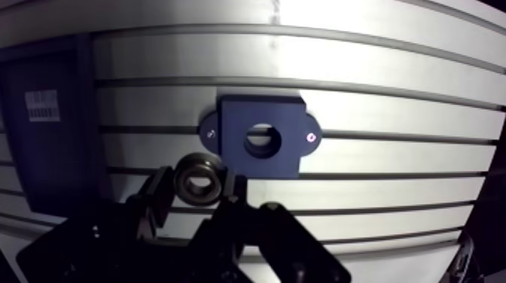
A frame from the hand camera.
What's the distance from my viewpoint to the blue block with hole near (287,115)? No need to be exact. Roughly 255 millimeters from the viewpoint.
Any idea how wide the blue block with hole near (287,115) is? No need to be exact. Something like 77 millimeters.
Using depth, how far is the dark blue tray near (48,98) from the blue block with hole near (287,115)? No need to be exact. My estimate is 255 millimeters.
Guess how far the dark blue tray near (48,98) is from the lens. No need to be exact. 257 millimeters, roughly.
